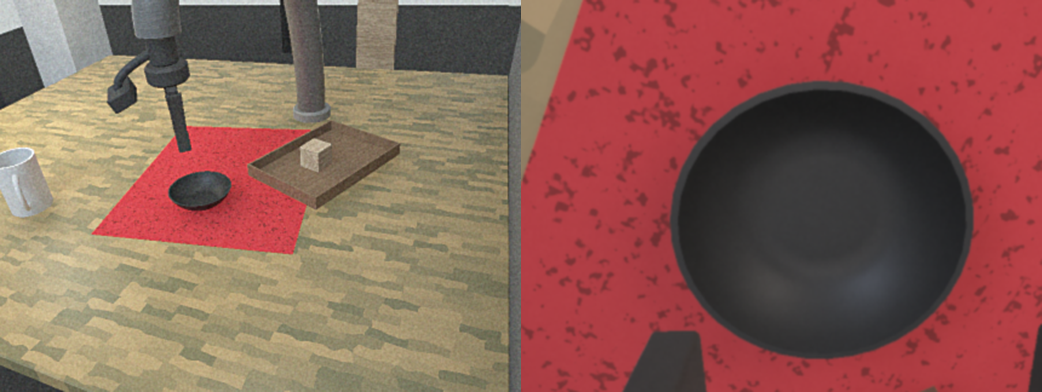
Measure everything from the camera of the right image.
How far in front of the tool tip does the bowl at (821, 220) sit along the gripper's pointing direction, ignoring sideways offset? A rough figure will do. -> ~12cm
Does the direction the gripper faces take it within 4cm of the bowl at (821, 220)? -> Yes
